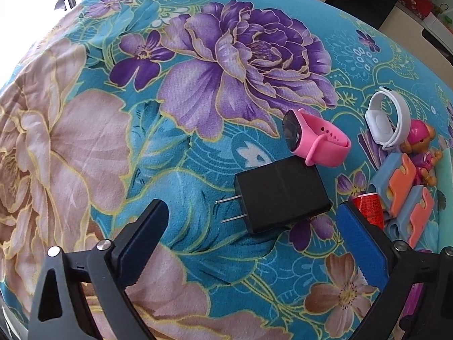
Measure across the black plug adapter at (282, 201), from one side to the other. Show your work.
True span ≈ 3.8 cm
Edges: (270, 163), (289, 223)
Apparent span = sqrt((289 - 270)^2 + (223 - 163)^2) = 63 px
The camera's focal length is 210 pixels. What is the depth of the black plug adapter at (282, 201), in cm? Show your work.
Distance from the camera = focal length * true span / apparent span = 210 * 3.8 / 63 = 12.7 cm
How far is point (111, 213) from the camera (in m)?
0.112
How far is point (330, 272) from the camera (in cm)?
12.4
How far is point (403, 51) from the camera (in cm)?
28.7
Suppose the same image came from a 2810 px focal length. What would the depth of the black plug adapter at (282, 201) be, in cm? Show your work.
Distance from the camera = focal length * true span / apparent span = 2810 * 3.8 / 63 = 169.5 cm
